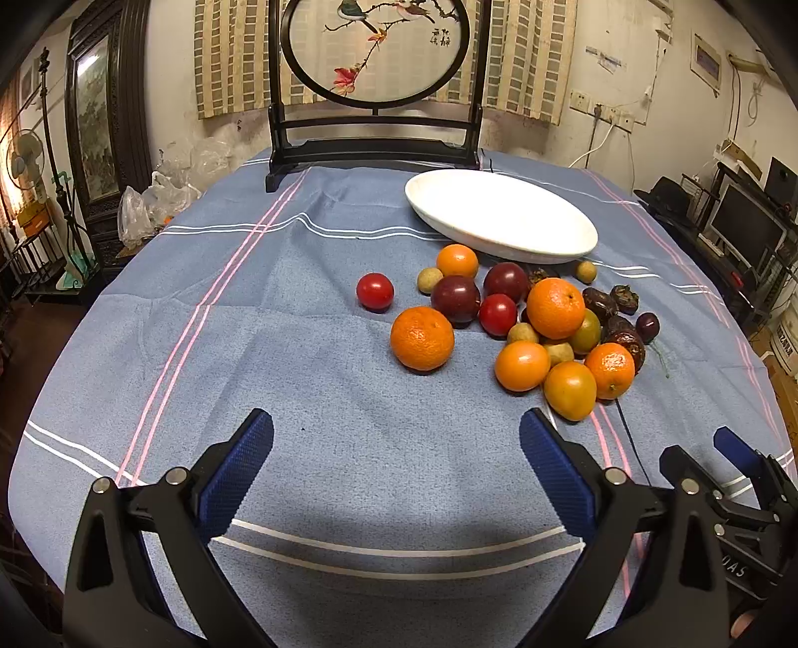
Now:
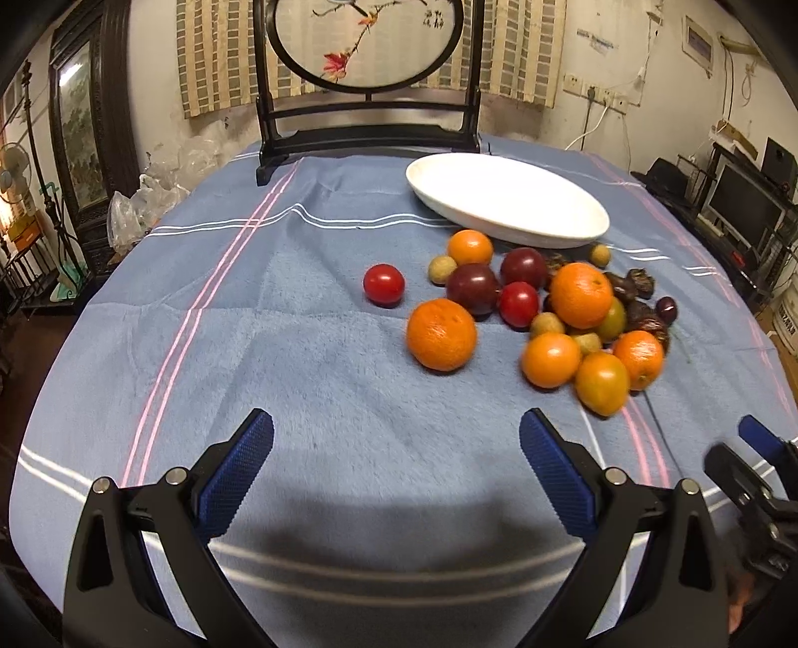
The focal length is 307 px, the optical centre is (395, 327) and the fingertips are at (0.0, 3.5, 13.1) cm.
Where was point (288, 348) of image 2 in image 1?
[285, 344]
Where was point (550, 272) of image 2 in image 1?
[531, 286]
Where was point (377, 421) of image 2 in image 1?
[359, 411]
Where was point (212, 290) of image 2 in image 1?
[220, 289]
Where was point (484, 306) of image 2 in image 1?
[465, 315]
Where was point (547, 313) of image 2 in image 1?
[524, 324]
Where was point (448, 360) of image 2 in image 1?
[426, 361]
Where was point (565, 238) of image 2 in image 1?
[551, 254]
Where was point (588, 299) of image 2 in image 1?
[560, 311]
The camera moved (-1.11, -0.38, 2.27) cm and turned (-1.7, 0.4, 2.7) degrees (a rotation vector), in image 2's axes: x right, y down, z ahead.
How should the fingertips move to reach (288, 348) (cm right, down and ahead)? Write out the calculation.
Match in image 1: (285, 344)
Lens distortion: small
Corrected for the turn = (285, 344) rotated by (1.7, -0.4, -2.7) degrees = (283, 340)
Shift in y = 340 − 348 = -8 px, too small to triangulate
Depth by eye ≈ 19.6 cm
Right of the camera ≈ -7.2 cm
Down from the camera ≈ 1.4 cm
Offset = (right, down, depth) − fingertips = (-7.2, 1.4, 19.6) − (0.0, 3.5, 13.1) = (-7.2, -2.1, 6.5) cm
Would closing now pinch that exact spot? no
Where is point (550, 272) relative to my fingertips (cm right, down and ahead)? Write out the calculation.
Match in image 1: (531, 286)
Lens distortion: too large to triangulate
Depth by eye ≈ 23.3 cm
Right of the camera ≈ 13.1 cm
Down from the camera ≈ -4.6 cm
Offset = (right, down, depth) − fingertips = (13.1, -4.6, 23.3) − (0.0, 3.5, 13.1) = (13.1, -8.1, 10.2) cm
Would closing now pinch that exact spot? no
